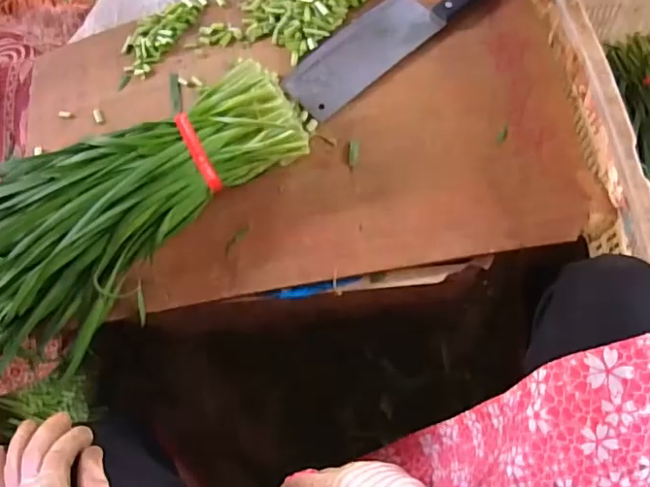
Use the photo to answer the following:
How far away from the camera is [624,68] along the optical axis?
2.623 ft

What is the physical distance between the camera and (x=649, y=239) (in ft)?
1.519

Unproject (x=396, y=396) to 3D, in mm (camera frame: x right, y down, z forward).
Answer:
(96, 206, 783)

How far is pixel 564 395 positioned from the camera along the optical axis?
1.258 feet

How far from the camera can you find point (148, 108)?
657 millimetres

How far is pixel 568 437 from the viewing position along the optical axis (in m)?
0.375

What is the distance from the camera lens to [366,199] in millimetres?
582

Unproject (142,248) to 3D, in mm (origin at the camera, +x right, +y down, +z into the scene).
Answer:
(-176, 1, 557)

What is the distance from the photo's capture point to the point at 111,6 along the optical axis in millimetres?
885

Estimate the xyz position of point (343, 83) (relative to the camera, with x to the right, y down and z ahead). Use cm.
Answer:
(1.7, -16.8, 60.8)

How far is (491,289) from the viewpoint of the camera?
2.711 feet

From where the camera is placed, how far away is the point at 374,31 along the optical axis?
24.11 inches
